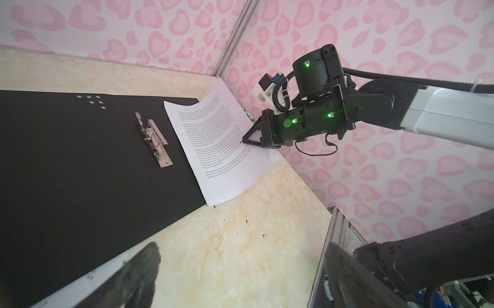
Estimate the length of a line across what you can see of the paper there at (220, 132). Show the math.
Actual span ≈ 27.7 cm
Edges: (205, 97), (246, 189)
Span in pixels = sqrt((246 - 205)^2 + (189 - 97)^2) = 101 px
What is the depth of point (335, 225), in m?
0.58
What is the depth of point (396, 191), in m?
0.55
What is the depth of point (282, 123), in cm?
32.8
